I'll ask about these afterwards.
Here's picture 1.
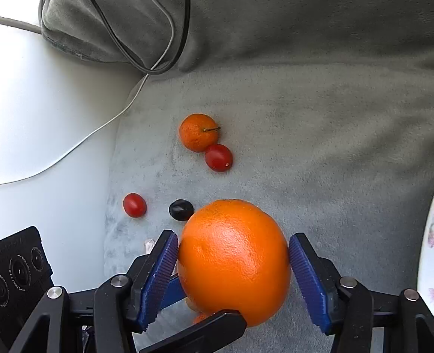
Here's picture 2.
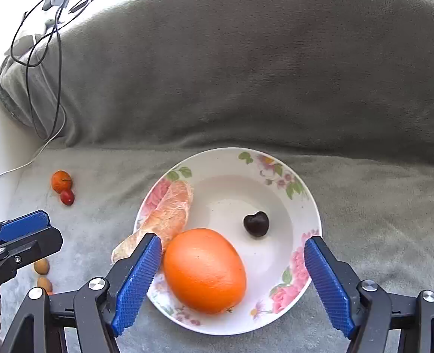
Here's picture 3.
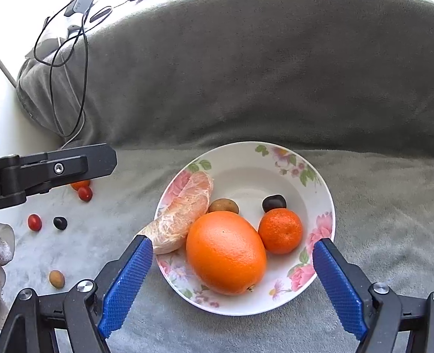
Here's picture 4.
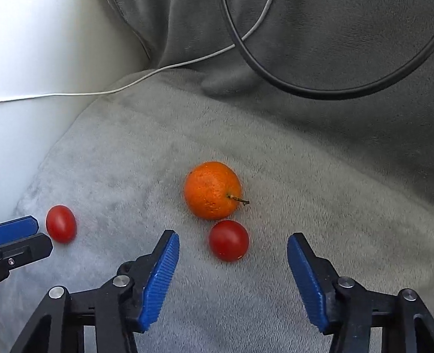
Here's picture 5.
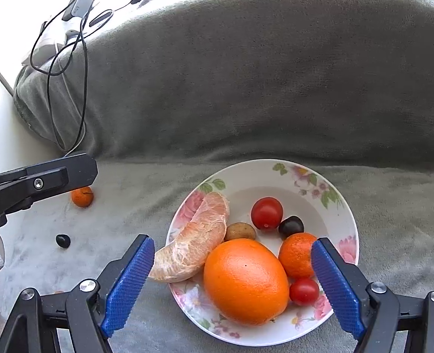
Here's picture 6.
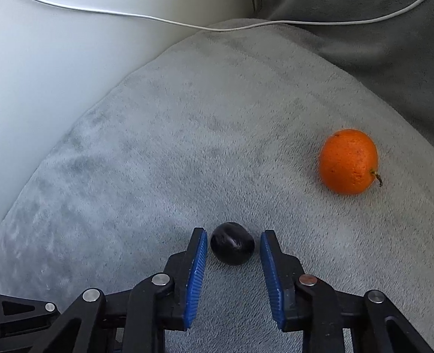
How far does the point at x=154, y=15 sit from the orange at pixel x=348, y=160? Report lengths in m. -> 0.223
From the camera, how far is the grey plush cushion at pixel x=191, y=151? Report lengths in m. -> 0.159
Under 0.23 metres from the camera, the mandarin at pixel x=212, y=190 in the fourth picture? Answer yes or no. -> yes
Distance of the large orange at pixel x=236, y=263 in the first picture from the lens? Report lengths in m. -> 0.100
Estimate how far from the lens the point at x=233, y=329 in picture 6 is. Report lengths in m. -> 0.109
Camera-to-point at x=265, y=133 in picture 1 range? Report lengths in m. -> 0.186
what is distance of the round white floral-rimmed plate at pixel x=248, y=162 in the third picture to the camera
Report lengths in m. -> 0.253
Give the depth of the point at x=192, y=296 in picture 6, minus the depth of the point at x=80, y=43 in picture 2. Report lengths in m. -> -0.121
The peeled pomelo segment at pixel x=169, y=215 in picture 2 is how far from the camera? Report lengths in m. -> 0.205
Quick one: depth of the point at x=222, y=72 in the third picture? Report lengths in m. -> 0.235
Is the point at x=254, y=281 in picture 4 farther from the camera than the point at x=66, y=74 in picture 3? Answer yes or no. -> no
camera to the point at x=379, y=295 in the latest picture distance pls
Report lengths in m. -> 0.060
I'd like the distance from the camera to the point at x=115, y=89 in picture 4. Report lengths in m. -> 0.244
